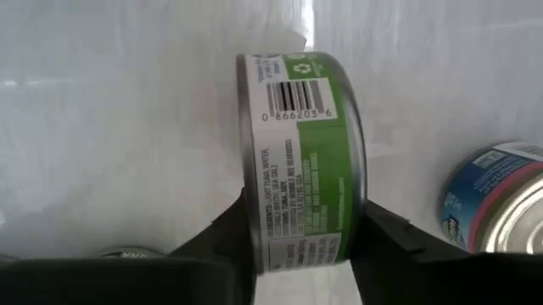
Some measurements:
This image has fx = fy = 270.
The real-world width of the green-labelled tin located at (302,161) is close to 3.2 centimetres.
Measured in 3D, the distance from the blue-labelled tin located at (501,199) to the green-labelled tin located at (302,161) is 12.7 centimetres.
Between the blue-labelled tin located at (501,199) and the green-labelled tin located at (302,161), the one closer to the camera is the green-labelled tin.
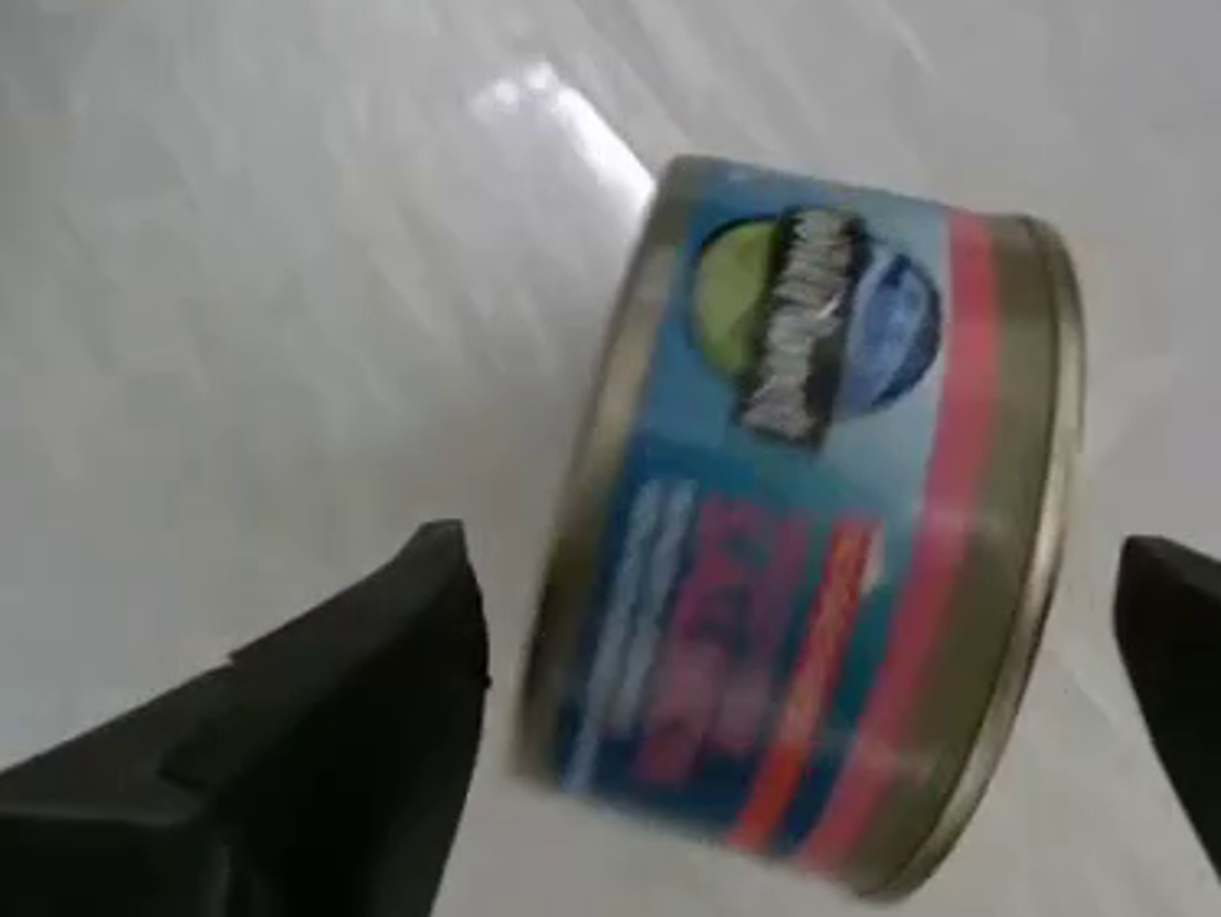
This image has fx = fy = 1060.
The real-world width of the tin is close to 4.2 centimetres.
